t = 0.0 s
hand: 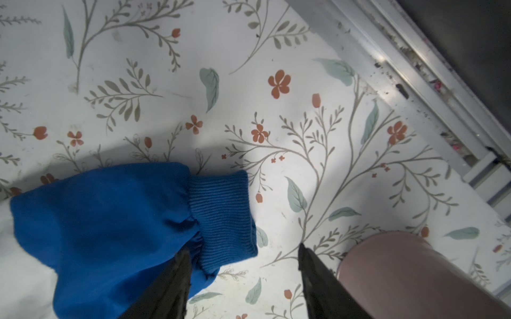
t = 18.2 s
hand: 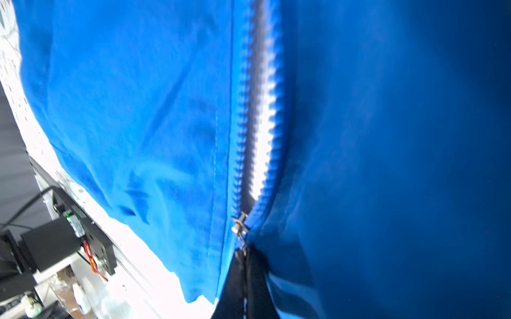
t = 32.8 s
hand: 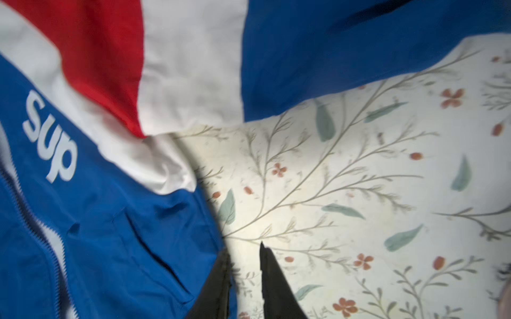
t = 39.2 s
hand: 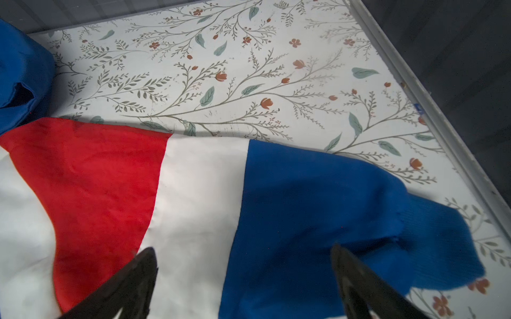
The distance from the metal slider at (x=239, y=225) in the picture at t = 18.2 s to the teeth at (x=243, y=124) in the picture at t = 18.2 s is 4.4 cm.
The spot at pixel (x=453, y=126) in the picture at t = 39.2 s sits 22.5 cm from the camera.
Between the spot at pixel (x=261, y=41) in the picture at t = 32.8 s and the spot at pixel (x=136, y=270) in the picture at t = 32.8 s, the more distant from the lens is the spot at pixel (x=136, y=270) in the picture at t = 32.8 s.
